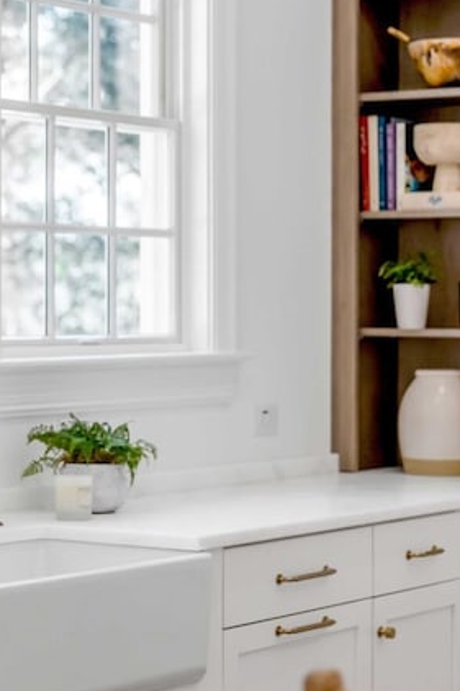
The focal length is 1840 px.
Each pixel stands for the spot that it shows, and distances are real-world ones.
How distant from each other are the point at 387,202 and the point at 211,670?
5.92 ft

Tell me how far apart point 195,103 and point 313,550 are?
123 centimetres

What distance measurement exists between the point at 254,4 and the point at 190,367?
0.96 meters

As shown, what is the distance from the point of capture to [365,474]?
4903 mm

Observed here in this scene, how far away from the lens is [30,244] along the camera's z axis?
161 inches

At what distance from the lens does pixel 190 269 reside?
4480mm

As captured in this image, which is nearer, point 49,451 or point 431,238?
point 49,451

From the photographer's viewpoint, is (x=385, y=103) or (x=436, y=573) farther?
(x=385, y=103)

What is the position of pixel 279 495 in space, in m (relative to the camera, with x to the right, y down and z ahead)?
(0.11, 0.34, 4.28)

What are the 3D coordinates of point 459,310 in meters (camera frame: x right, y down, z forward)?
(0.63, -0.10, 5.08)

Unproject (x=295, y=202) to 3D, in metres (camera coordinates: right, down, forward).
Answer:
(0.17, -0.37, 4.78)

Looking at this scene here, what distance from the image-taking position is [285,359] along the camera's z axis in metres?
4.76

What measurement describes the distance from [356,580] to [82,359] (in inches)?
29.6

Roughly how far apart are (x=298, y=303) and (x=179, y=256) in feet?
1.50

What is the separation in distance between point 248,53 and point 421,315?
34.3 inches

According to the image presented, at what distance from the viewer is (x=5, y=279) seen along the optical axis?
4.03 meters

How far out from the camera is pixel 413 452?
4.90m

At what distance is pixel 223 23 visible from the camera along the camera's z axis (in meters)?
4.48

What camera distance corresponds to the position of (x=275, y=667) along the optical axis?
3.69 meters

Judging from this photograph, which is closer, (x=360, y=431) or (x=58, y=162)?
(x=58, y=162)

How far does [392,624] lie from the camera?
160 inches
